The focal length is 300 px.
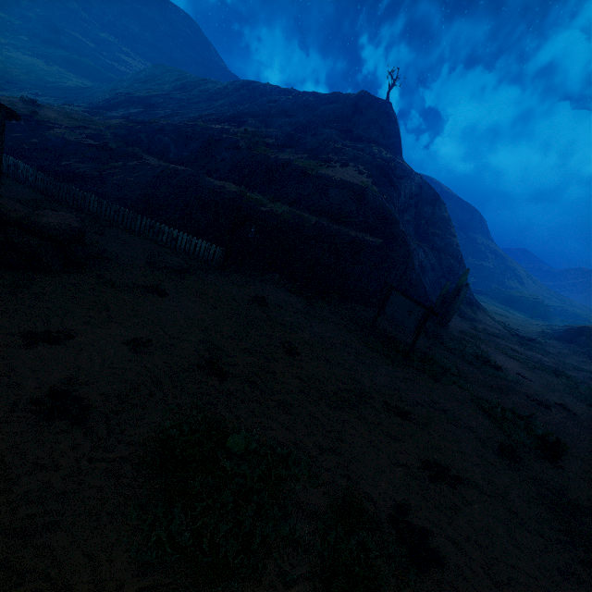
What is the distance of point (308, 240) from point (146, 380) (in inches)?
483

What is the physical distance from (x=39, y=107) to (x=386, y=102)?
1480 inches

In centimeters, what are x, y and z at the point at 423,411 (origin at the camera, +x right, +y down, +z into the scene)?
(348, 316, 811)

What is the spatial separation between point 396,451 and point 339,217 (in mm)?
15559

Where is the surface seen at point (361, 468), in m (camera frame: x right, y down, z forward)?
(1.18, 3.12, 5.35)

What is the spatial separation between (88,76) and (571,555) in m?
110

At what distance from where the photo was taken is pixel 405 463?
5.88m

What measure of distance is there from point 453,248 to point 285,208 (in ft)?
89.0

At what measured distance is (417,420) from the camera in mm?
7582

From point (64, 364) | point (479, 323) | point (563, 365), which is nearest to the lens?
point (64, 364)

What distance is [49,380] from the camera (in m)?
4.74

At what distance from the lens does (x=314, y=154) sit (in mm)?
26688

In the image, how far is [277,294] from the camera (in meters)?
13.1

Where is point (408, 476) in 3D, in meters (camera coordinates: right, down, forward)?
(2.11, 3.39, 5.55)

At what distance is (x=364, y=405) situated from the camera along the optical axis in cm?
737

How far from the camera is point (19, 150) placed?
20.2 m

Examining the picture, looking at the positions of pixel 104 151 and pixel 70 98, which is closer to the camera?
pixel 104 151

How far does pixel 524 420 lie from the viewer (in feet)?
31.2

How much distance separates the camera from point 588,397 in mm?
15609

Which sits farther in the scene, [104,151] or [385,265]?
[104,151]

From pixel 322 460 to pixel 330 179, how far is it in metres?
18.7

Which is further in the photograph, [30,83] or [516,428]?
[30,83]

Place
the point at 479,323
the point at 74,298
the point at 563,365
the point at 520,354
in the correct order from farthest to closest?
the point at 479,323 > the point at 563,365 > the point at 520,354 > the point at 74,298
